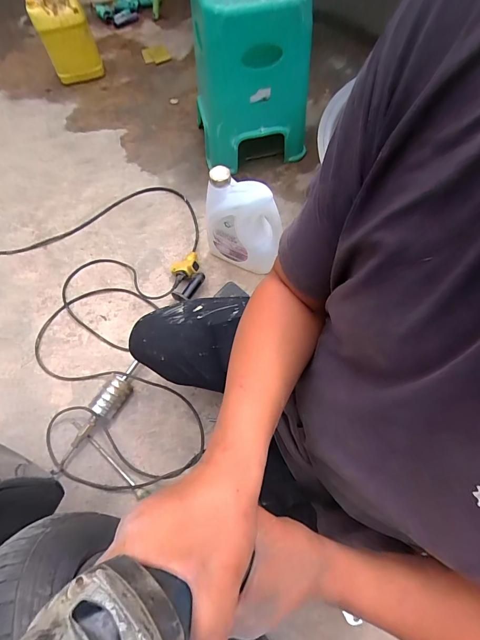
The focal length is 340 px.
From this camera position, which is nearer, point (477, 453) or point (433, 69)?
point (433, 69)

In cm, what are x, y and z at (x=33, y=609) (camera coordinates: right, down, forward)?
(-19.4, 27.2, 32.3)

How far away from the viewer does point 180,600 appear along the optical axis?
206 millimetres

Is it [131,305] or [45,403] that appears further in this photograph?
[131,305]

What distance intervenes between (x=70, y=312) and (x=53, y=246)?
0.949 ft

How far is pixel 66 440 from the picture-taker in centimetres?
88.7

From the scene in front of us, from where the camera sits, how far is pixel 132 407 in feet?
3.02

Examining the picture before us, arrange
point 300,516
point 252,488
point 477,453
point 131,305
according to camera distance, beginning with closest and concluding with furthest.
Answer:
1. point 477,453
2. point 252,488
3. point 300,516
4. point 131,305

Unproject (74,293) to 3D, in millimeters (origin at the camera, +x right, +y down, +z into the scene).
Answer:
(-521, -82, 1079)

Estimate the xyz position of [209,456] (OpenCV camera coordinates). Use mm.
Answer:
(-25, 113, 284)

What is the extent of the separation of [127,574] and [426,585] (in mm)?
260

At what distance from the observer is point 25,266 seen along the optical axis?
3.773 ft

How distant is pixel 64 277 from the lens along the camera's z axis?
111.3 centimetres

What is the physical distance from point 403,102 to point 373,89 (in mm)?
29

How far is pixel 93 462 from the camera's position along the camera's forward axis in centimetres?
86.2

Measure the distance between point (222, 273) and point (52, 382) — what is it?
0.58 meters

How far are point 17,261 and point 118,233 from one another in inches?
13.63

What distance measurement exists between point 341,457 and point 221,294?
0.61 meters

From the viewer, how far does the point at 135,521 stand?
0.23 meters

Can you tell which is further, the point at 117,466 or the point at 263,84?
the point at 263,84

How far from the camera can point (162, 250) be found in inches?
44.94

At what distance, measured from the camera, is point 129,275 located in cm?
109.6

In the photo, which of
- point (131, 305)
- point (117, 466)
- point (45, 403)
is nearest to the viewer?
point (117, 466)
